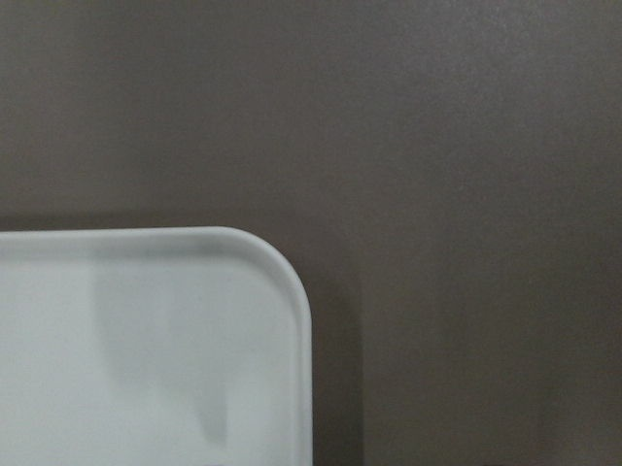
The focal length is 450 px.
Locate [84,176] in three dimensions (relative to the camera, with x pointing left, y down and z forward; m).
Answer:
(0.096, -0.023, 0.188)

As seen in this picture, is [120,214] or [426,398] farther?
[120,214]

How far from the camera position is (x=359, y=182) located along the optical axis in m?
0.170

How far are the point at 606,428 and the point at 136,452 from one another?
0.172 metres

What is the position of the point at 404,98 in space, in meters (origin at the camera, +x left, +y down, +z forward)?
(-0.035, -0.050, 0.168)

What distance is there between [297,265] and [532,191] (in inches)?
3.50

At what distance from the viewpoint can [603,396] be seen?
6.10 inches

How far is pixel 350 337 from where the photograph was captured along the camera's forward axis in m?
0.168

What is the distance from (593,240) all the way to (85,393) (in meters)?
0.200

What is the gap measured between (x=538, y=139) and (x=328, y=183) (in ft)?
0.253

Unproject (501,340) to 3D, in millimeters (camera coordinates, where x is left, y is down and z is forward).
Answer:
(-68, 39, 161)

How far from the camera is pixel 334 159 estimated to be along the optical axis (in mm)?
172

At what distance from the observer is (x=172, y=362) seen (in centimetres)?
17.6

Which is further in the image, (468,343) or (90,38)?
(90,38)

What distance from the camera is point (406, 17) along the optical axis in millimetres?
169

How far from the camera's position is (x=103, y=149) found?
0.614 ft

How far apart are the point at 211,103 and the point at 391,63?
2.83 inches

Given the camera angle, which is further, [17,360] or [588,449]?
[17,360]

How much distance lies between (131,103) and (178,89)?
0.021 metres

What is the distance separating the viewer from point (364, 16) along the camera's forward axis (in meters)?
0.171

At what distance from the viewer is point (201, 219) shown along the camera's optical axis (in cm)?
17.9
